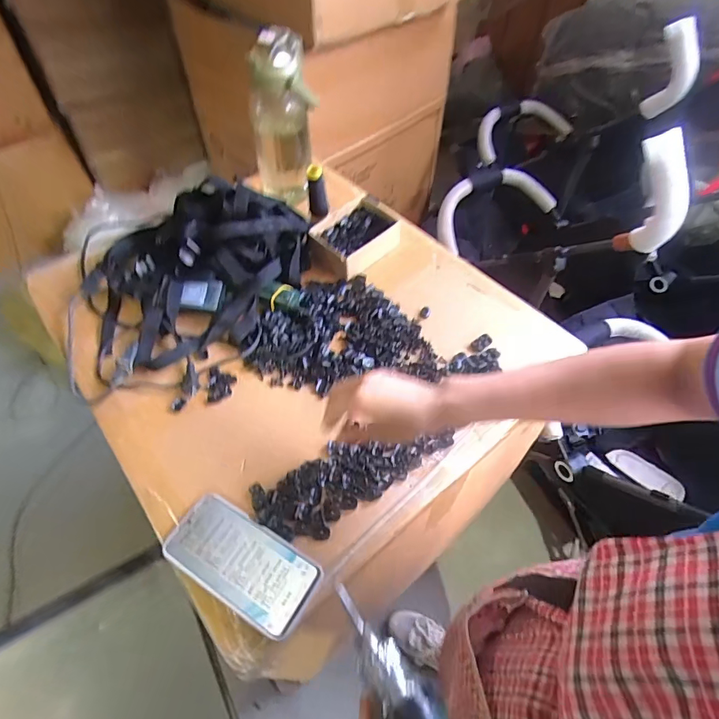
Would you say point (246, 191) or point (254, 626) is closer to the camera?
point (254, 626)

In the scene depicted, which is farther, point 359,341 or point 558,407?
point 359,341

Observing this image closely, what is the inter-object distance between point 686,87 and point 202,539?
148.0 centimetres

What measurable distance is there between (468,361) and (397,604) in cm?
85.2

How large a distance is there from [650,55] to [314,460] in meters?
1.690

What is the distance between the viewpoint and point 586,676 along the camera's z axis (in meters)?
0.207

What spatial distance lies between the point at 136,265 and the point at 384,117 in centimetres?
96.3

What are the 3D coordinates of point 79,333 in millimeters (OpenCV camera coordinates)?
(-412, -39, 644)

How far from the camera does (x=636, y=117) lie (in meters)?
1.124

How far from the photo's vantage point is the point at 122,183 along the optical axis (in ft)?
6.159

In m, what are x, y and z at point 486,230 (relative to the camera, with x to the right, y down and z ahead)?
(0.422, -0.430, 1.461)

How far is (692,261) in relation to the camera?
125.2 cm

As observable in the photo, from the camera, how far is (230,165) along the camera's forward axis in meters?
1.598

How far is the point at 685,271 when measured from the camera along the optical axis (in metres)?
1.227

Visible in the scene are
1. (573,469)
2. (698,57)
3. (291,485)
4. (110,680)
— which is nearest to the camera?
(291,485)

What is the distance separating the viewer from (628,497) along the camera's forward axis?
0.823 m

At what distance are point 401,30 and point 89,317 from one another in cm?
97.5

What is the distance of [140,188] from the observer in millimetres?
1919

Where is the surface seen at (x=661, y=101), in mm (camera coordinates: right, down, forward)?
(753, -645, 1094)

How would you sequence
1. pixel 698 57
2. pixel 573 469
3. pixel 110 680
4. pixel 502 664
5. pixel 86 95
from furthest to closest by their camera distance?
pixel 86 95 → pixel 698 57 → pixel 573 469 → pixel 110 680 → pixel 502 664

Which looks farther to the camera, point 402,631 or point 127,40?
point 127,40

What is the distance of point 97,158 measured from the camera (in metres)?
1.780

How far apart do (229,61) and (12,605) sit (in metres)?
1.756
